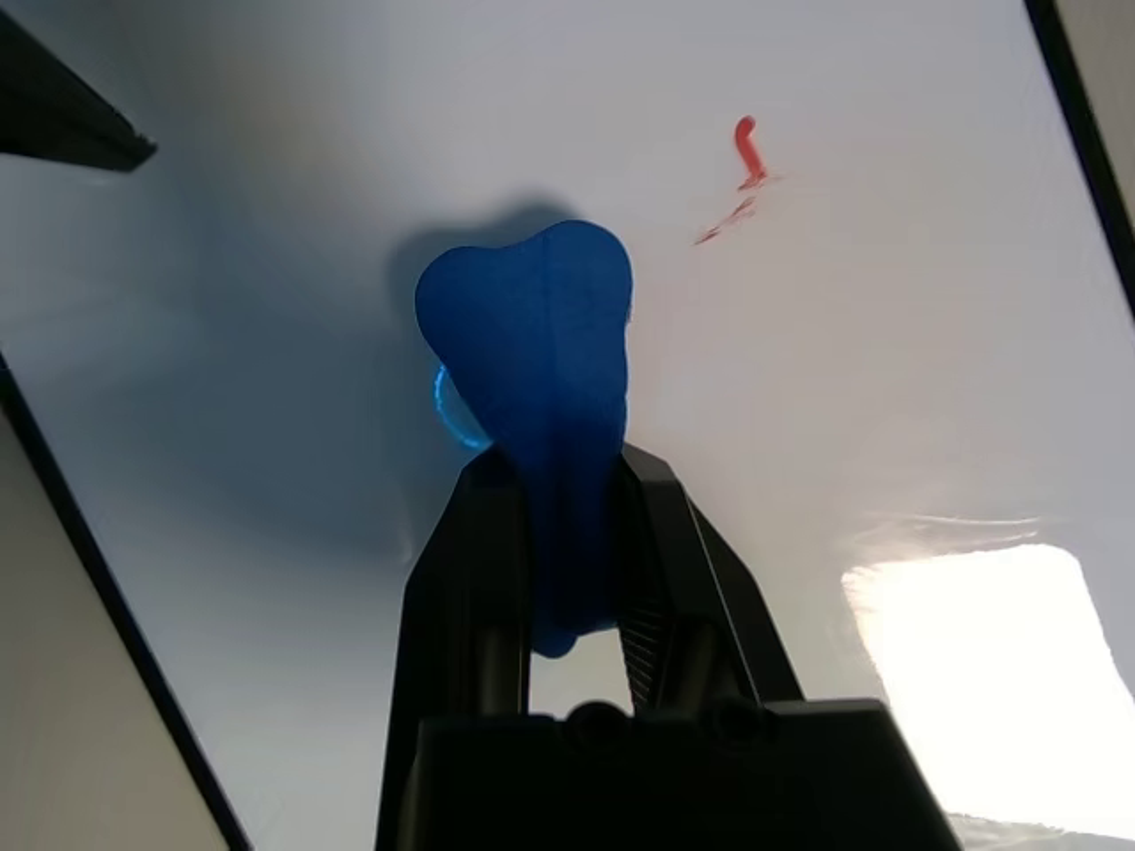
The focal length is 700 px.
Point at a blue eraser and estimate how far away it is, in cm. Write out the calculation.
Location: (541, 346)
Edge pixels: (514, 246), (595, 629)
Size in the image = sqrt((595 - 514)^2 + (629 - 246)^2) = 391 px
Real size ≈ 7.2 cm
Distance from the camera = focal length * real size / size in the image = 700 * 7.2 / 391 = 12.9 cm
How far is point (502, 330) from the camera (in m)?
0.127
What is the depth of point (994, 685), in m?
0.171
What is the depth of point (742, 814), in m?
0.060
